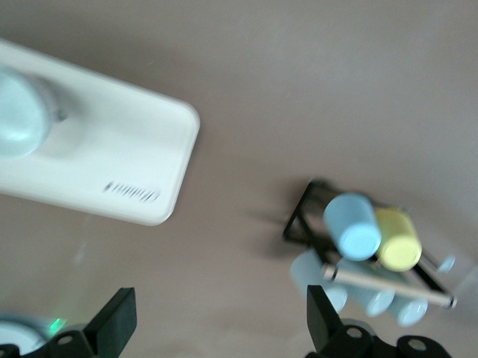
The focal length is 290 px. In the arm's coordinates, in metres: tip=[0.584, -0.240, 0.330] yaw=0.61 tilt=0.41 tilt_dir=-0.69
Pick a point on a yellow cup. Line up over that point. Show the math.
Yellow cup: pixel (399, 253)
Going straight down, the gripper lands at: (209, 125)
Offset right in the picture ≈ 0.260 m
Offset up in the picture ≈ -0.160 m
Picture right, in the arm's axes = (cos(yaw), sin(yaw)) = (cos(0.61), sin(0.61)) = (0.820, 0.573)
Picture up, in the arm's axes = (-sin(yaw), cos(yaw)) = (-0.573, 0.820)
Move = offset right · picture right + offset up · picture up = 0.260 · (0.820, 0.573) + (-0.160) · (-0.573, 0.820) = (0.305, 0.018) m
New position = tip + move = (0.584, -0.240) + (0.305, 0.018) = (0.889, -0.222) m
Length of the move = √(0.305² + 0.018²) = 0.306 m
Lined up to begin with (within 0.02 m)? 0.306 ≥ 0.02, so no
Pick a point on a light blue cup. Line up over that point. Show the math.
Light blue cup: pixel (349, 215)
Going straight down, the gripper lands at: (209, 125)
Offset right in the picture ≈ 0.186 m
Offset up in the picture ≈ -0.103 m
Picture right, in the arm's axes = (cos(yaw), sin(yaw)) = (cos(0.61), sin(0.61)) = (0.820, 0.573)
Picture up, in the arm's axes = (-sin(yaw), cos(yaw)) = (-0.573, 0.820)
Move = offset right · picture right + offset up · picture up = 0.186 · (0.820, 0.573) + (-0.103) · (-0.573, 0.820) = (0.212, 0.022) m
New position = tip + move = (0.584, -0.240) + (0.212, 0.022) = (0.796, -0.218) m
Length of the move = √(0.212² + 0.022²) = 0.213 m
Lined up to begin with (within 0.02 m)? 0.213 ≥ 0.02, so no
